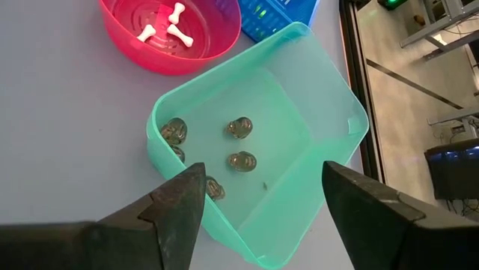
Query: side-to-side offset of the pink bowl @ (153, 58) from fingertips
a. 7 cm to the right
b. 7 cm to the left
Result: b
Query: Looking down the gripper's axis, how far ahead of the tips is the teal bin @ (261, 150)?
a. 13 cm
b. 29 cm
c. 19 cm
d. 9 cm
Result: a
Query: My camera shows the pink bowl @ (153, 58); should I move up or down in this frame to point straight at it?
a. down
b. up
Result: b
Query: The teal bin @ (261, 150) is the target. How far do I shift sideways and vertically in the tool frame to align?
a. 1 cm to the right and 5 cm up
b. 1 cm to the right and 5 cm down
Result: b
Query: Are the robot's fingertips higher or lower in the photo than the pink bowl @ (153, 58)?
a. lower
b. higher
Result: a
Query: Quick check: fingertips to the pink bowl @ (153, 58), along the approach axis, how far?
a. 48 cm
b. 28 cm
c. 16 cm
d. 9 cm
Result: d
